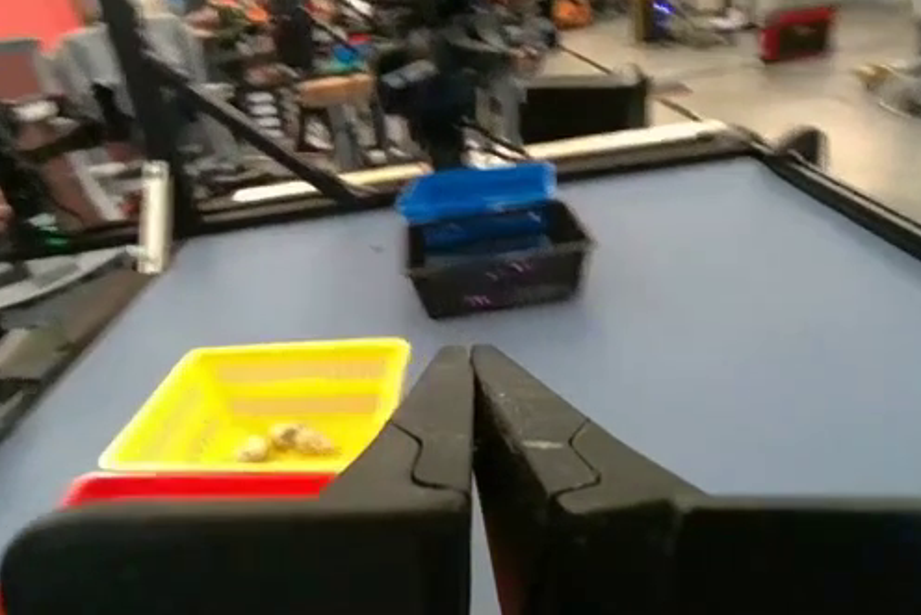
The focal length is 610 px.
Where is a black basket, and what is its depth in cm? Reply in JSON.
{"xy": [468, 283], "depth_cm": 48.6}
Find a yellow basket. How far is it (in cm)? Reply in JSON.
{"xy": [324, 385], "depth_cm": 40.3}
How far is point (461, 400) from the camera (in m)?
0.08
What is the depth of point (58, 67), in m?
2.15
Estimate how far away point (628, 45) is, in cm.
525.0
